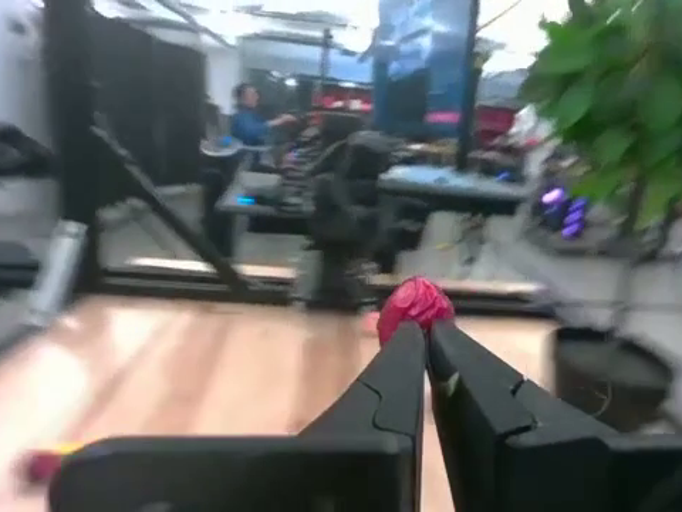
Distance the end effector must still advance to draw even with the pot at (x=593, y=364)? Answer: 0.28 m
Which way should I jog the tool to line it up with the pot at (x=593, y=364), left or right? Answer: Right
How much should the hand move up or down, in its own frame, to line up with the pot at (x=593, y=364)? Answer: Down by 0.20 m
